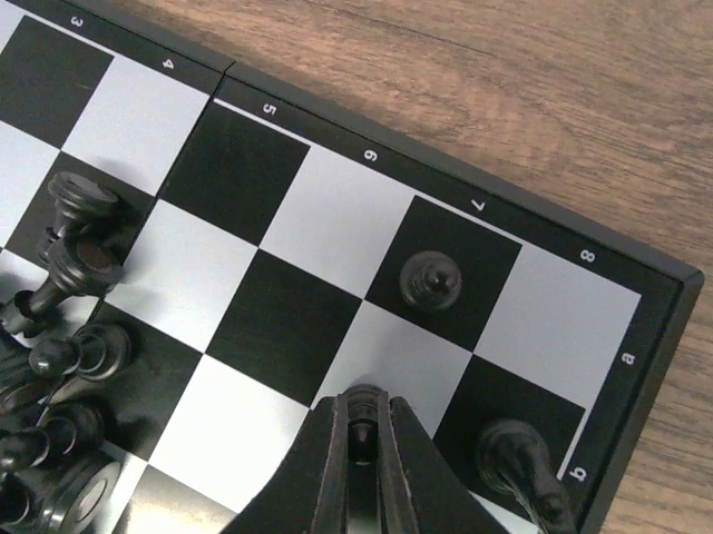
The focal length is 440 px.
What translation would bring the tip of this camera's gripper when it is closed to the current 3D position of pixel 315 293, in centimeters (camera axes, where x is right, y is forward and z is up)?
(-1.2, 2.0, 2.7)

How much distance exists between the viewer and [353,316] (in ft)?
0.38

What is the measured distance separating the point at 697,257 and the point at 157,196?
158 mm

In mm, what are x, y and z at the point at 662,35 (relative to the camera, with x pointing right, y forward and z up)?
(98, 136, 74)

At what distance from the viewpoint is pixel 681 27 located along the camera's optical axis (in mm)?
136

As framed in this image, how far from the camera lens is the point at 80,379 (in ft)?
0.38

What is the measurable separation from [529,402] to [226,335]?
0.264 ft

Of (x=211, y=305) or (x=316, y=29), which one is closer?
(x=211, y=305)

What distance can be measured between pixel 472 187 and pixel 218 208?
2.73 inches

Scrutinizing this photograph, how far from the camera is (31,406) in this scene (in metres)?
0.11

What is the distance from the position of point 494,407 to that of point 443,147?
0.08m

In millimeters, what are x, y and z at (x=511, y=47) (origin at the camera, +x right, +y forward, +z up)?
(50, 138, 70)

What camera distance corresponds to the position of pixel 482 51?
0.14m

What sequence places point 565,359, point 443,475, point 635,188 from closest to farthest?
point 443,475 → point 565,359 → point 635,188

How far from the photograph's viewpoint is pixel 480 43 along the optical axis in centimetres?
13.9

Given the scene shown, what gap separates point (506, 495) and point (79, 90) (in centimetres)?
16.1

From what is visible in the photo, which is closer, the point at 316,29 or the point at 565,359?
the point at 565,359

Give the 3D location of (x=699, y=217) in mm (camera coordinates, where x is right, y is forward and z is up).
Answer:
(104, 130, 15)

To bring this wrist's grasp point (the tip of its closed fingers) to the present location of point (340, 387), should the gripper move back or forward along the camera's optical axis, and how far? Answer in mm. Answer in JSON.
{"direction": "forward", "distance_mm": 17}

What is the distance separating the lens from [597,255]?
4.46 inches

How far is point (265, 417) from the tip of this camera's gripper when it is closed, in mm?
30

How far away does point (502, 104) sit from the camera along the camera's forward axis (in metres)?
0.14

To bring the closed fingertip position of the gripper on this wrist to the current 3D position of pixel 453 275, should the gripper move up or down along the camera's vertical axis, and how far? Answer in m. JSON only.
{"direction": "up", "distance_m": 0.032}

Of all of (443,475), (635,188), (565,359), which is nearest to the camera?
(443,475)

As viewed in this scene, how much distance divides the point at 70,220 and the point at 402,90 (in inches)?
4.02

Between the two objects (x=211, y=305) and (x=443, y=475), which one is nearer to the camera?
(x=443, y=475)

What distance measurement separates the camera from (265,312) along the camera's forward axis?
115mm
